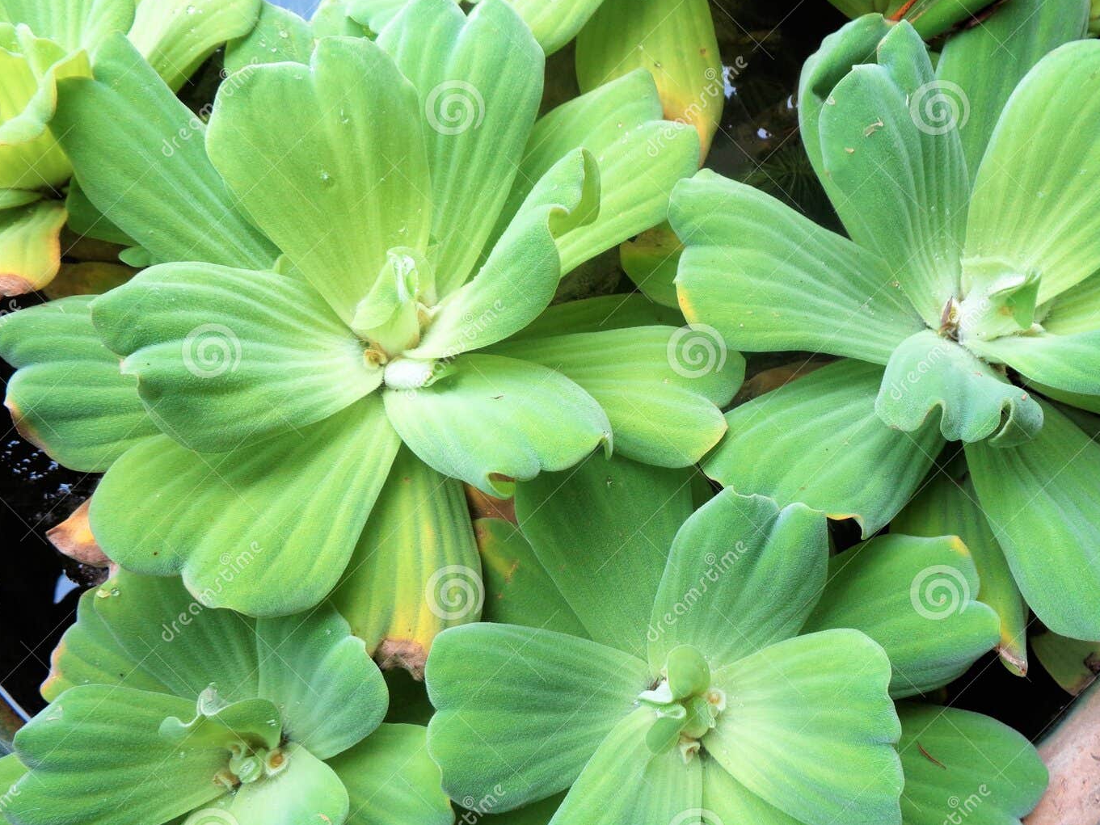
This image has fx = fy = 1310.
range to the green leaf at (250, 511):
11.1 in.
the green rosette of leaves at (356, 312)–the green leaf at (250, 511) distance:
1.9 in.
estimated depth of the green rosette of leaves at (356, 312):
11.4 in.
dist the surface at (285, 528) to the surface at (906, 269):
5.9 in.
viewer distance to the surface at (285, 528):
11.0 in.
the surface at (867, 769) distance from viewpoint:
10.3 in.
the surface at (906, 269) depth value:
11.7 in.
